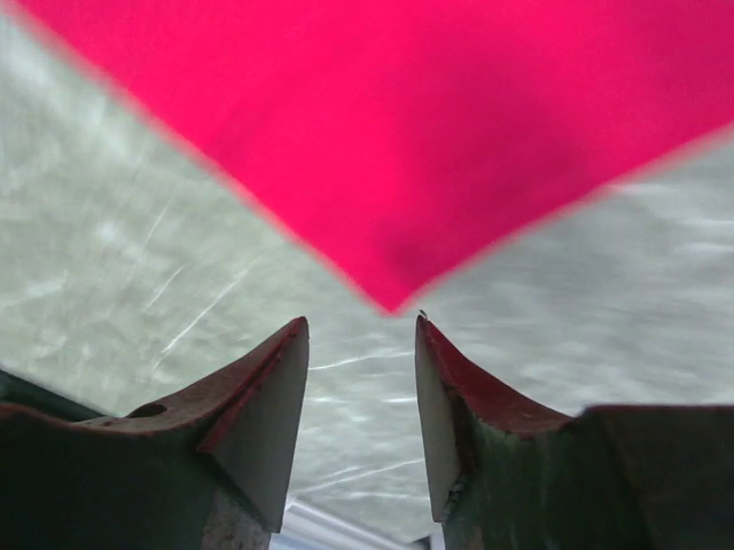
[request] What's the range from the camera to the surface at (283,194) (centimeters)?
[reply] 19cm
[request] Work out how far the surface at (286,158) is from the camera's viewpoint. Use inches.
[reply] 7in
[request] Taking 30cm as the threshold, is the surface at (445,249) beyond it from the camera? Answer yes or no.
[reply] No
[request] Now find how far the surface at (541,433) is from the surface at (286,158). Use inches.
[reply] 6in
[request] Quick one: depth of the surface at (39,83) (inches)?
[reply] 6in
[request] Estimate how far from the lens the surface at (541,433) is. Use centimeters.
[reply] 4cm
